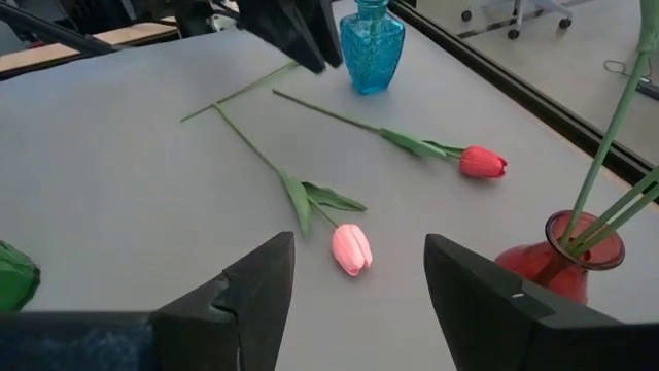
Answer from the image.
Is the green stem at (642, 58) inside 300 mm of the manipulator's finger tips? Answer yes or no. yes
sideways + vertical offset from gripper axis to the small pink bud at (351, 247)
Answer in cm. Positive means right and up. [0.7, -9.7]
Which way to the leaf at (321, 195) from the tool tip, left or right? left
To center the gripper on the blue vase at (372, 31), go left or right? right
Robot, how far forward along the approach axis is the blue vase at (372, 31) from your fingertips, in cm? 35.1
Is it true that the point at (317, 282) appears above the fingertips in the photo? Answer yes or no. no
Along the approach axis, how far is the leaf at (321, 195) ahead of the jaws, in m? 0.236
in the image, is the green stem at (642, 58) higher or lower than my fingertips higher
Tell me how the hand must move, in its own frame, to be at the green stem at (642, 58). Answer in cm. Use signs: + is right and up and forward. [15.7, 5.9, 9.6]
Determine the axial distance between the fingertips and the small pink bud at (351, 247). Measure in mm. 161
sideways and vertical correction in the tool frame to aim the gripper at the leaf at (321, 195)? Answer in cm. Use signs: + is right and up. [-2.1, -7.7]
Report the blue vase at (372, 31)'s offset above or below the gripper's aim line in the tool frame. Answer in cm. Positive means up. 9.2
